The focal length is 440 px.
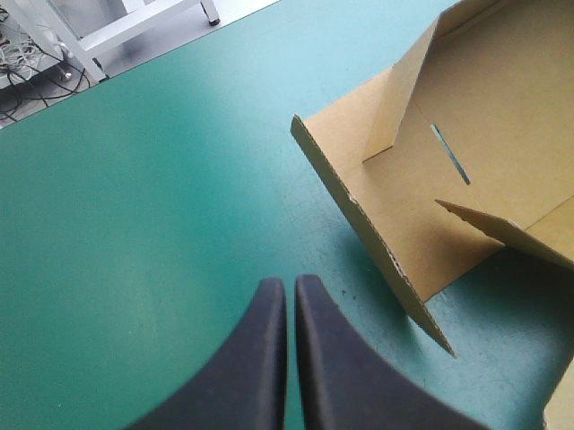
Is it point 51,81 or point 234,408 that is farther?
point 51,81

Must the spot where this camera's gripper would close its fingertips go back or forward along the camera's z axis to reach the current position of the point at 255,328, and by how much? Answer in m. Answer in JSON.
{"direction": "back", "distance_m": 0.031}

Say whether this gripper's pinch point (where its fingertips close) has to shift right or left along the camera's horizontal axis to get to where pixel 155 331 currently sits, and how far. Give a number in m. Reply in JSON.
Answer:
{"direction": "left", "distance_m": 0.124}

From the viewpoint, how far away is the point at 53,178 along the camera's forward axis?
1.861 feet

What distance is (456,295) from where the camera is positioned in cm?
37.9

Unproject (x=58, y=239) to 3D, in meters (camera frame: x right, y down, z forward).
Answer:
(-0.258, 0.054, 0.514)

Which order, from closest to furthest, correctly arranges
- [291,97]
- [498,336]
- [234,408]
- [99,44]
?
1. [234,408]
2. [498,336]
3. [291,97]
4. [99,44]

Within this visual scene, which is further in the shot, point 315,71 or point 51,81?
point 51,81

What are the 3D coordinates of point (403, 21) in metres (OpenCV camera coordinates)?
(0.147, -0.211, 0.549)

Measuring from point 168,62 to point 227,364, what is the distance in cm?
61.1

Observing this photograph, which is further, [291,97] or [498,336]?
[291,97]

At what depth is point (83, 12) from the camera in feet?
7.067

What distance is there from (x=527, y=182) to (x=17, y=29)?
90.41 inches

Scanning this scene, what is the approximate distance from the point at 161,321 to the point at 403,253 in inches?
9.39

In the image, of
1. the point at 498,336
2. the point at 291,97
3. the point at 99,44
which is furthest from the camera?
the point at 99,44

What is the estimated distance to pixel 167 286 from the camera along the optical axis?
45.0cm

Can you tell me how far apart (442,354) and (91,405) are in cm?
31.2

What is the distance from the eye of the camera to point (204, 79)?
591mm

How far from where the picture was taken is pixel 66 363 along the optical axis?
1.419 ft

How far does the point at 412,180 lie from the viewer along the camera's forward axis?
0.360 meters

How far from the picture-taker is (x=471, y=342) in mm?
359

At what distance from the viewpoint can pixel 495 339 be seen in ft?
1.167

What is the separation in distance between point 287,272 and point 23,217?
345mm

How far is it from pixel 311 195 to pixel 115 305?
22.9 centimetres

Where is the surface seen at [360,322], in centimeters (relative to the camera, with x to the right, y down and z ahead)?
(6.8, 11.3, 38.7)

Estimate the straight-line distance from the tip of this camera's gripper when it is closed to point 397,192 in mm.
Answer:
256

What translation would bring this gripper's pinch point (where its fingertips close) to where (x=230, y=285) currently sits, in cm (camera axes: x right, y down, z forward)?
(-5.4, 5.9, 31.3)
